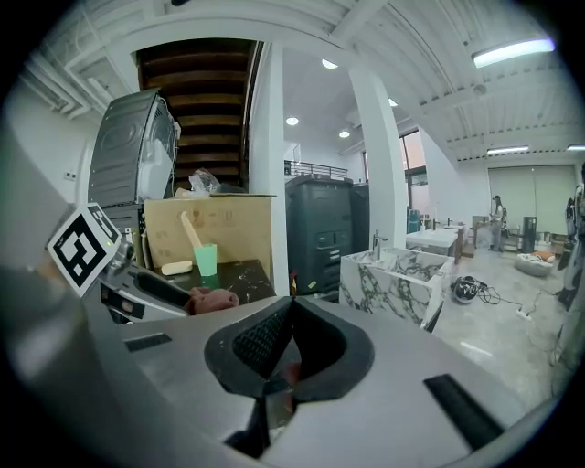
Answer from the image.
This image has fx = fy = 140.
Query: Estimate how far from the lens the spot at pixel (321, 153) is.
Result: Approximately 639.7 cm
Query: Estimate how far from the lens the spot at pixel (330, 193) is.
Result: Approximately 103.7 cm
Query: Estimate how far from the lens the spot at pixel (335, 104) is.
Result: Approximately 376.9 cm
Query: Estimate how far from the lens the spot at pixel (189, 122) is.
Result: Approximately 122.0 cm
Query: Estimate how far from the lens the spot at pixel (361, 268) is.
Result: Approximately 57.9 cm
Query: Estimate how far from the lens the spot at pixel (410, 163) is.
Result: Approximately 451.2 cm
